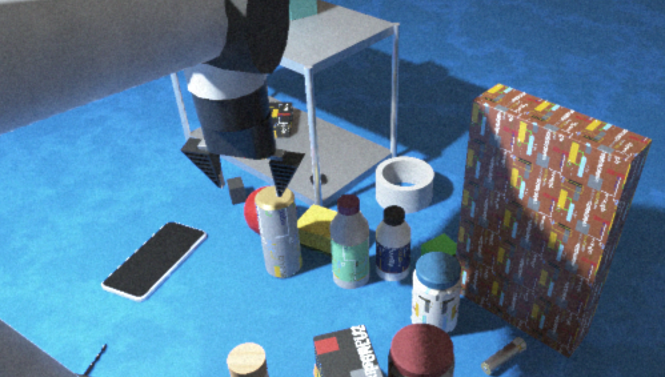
* **viewer distance to the box located at 543,212:** 0.66 m
* **viewer distance to pixel 544,263:** 0.69 m
* **relative depth pixel 448,220 wrt pixel 473,355:** 0.21 m
